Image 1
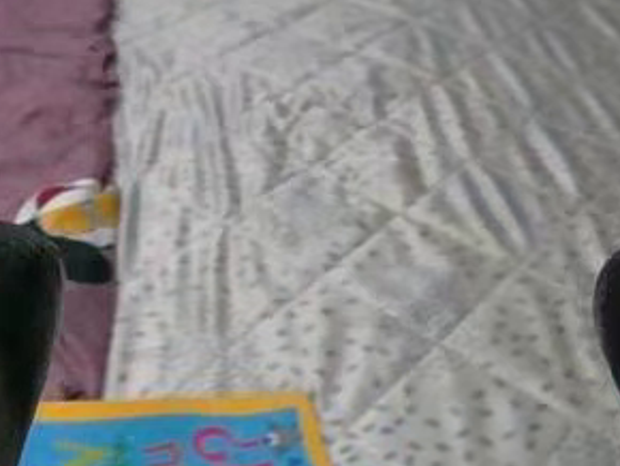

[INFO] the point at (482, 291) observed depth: 60 cm
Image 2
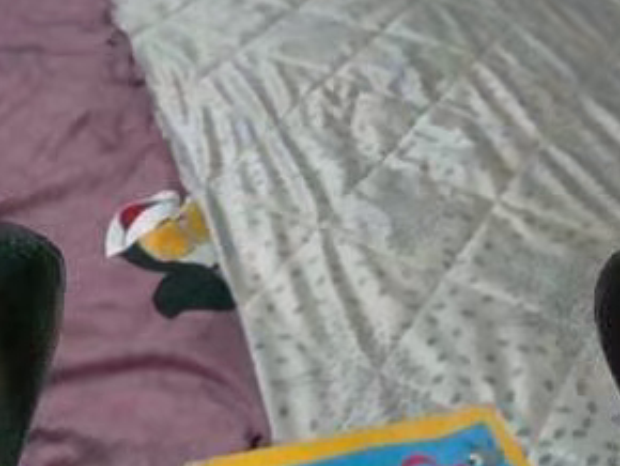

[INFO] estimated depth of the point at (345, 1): 87 cm
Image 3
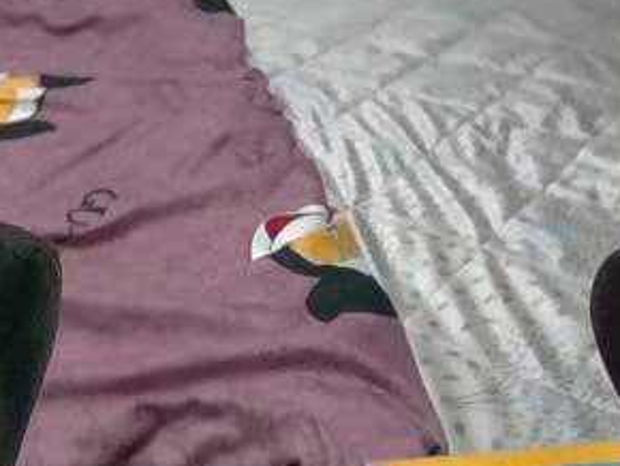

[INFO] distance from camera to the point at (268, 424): 32 cm
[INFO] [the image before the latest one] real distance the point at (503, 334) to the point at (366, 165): 18 cm
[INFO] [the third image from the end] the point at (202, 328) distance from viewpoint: 56 cm
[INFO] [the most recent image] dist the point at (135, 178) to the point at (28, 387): 49 cm
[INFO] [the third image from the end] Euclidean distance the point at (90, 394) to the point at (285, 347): 12 cm
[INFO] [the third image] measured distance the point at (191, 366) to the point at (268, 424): 10 cm
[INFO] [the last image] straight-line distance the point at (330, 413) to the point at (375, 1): 67 cm
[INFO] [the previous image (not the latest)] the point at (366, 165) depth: 66 cm
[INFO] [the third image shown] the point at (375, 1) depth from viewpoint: 97 cm
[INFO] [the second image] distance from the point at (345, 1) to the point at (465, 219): 34 cm
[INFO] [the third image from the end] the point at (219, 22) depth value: 90 cm
